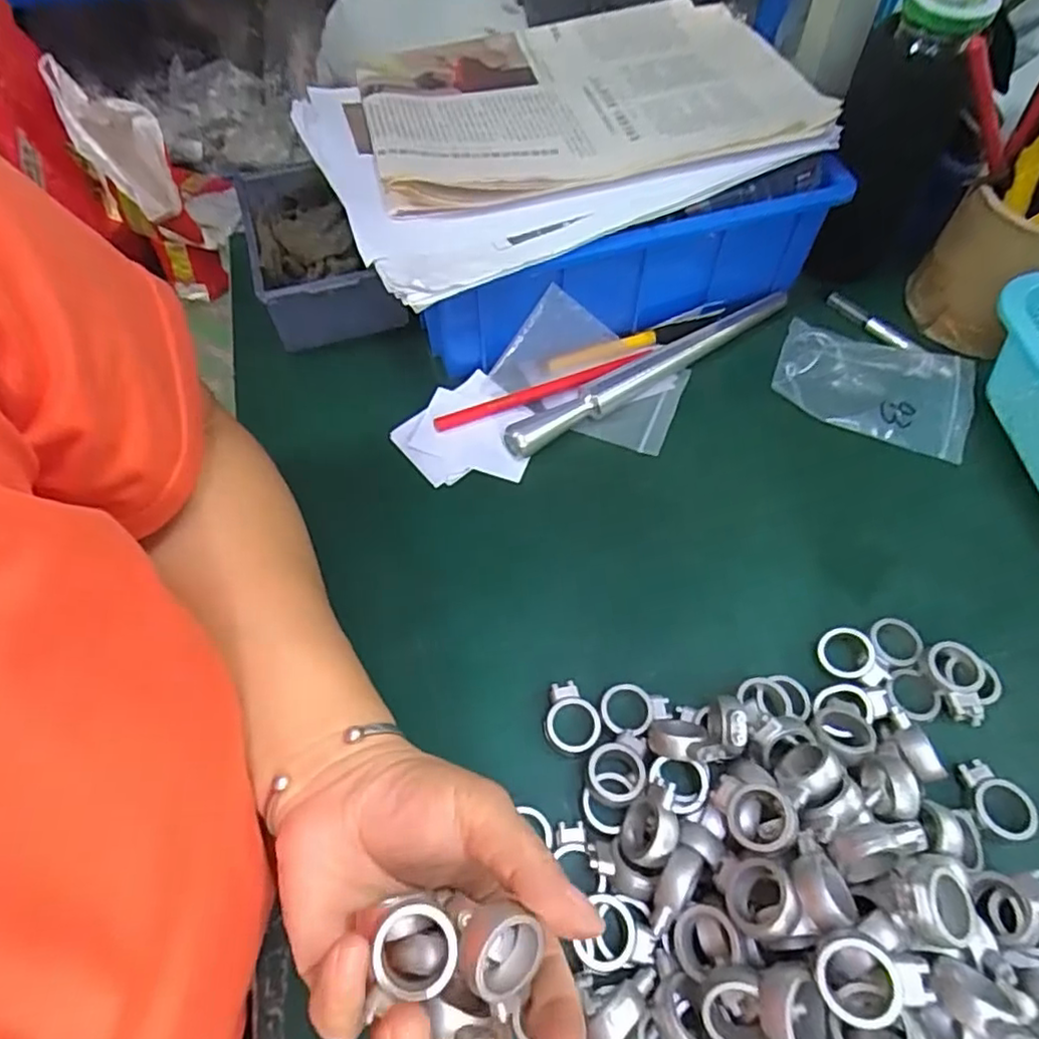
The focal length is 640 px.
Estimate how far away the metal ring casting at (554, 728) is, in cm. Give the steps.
Edge pixels: (570, 680), (570, 756)
Actual size ≈ 3.6 cm
Size in the image = 756 - 680 = 76 px
Distance from the camera = focal length * actual size / size in the image = 640 * 3.6 / 76 = 30.3 cm
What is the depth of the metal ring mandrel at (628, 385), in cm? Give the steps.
Edge pixels: (507, 447), (785, 302)
Actual size ≈ 20.7 cm
Size in the image = sqrt((785 - 507)^2 + (447 - 302)^2) = 314 px
Distance from the camera = focal length * actual size / size in the image = 640 * 20.7 / 314 = 42.2 cm
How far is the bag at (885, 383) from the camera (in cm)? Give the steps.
Edge pixels: (775, 367), (973, 416)
Actual size ≈ 13.3 cm
Size in the image = sqrt((973 - 775)^2 + (416 - 367)^2) = 204 px
Distance from the camera = focal length * actual size / size in the image = 640 * 13.3 / 204 = 41.7 cm
